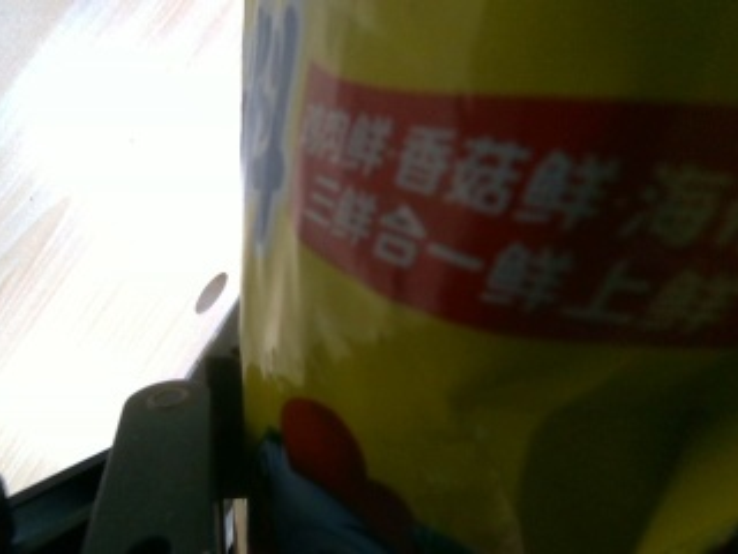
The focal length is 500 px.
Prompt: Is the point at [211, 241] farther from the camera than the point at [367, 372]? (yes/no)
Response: yes

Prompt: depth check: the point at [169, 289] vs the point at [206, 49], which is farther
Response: point at [169, 289]

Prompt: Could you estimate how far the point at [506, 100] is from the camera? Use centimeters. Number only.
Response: 4.7

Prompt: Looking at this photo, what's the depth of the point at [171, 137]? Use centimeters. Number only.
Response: 30.9

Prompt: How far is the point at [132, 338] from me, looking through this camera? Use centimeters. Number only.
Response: 41.8

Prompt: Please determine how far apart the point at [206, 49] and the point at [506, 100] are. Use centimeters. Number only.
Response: 29.1

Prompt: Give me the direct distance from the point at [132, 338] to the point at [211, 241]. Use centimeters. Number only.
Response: 10.6

